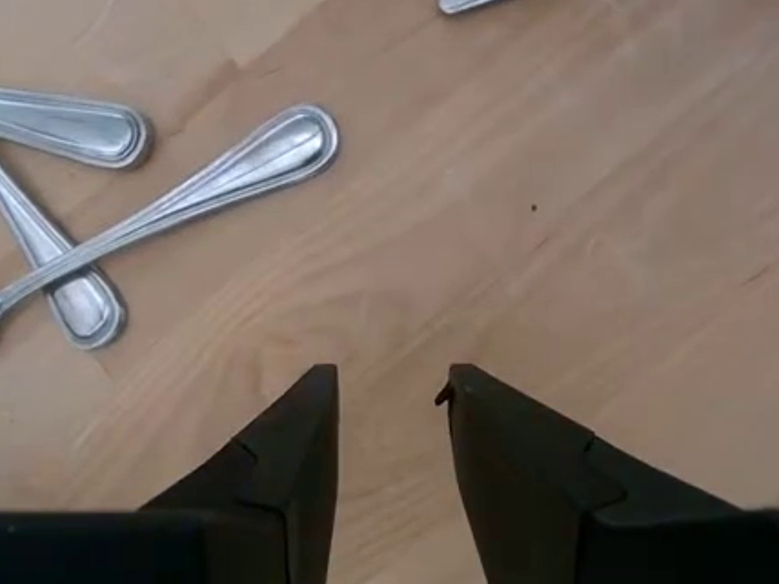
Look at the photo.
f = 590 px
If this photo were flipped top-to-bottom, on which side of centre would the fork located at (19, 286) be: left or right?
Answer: left
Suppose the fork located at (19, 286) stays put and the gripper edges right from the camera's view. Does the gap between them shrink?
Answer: no
